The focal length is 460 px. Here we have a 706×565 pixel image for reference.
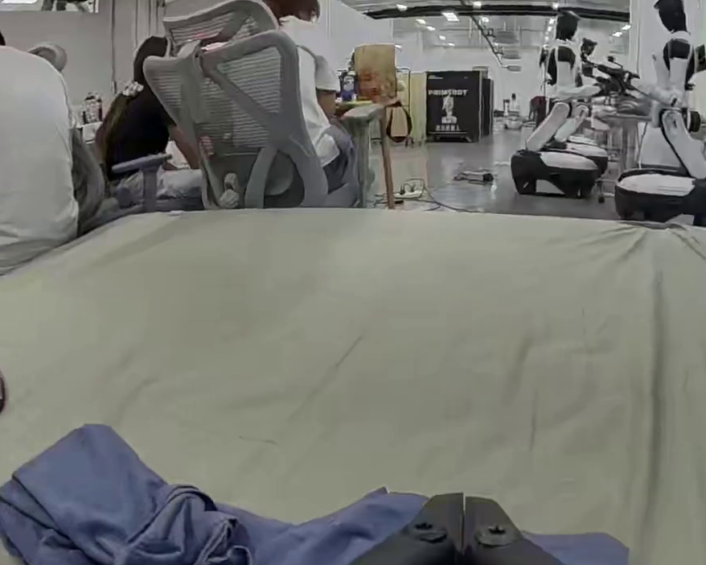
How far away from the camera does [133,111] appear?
170.8 centimetres

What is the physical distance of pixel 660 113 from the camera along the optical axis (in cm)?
225.3

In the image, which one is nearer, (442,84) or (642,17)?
(642,17)

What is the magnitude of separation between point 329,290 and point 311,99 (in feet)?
3.03

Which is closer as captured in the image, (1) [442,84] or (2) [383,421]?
(2) [383,421]

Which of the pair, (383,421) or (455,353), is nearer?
(383,421)

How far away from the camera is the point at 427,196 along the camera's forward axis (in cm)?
350.3

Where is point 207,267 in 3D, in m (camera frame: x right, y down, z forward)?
(-0.266, -0.027, 0.816)

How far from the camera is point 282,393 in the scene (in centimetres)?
43.5

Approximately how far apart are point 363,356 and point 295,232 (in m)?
0.55

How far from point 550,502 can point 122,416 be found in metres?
0.39

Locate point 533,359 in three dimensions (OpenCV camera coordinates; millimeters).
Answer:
(182, 79, 436)

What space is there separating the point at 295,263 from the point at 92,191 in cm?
126.7

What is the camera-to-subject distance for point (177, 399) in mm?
438

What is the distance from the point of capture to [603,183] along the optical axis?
3.37m

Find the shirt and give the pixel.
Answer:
(134, 542)

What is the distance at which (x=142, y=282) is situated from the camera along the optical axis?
78.0 centimetres

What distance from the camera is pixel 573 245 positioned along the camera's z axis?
0.77 metres
